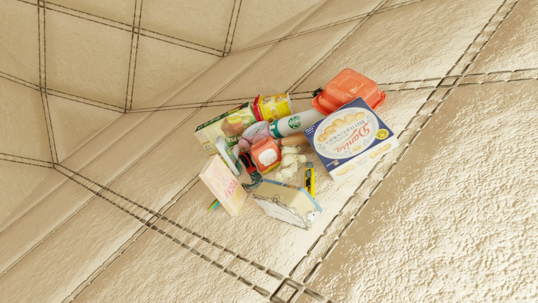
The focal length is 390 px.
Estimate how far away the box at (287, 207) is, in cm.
89.7
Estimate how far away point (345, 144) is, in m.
0.951
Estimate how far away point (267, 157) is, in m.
1.117
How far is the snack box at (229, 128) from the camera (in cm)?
145.3
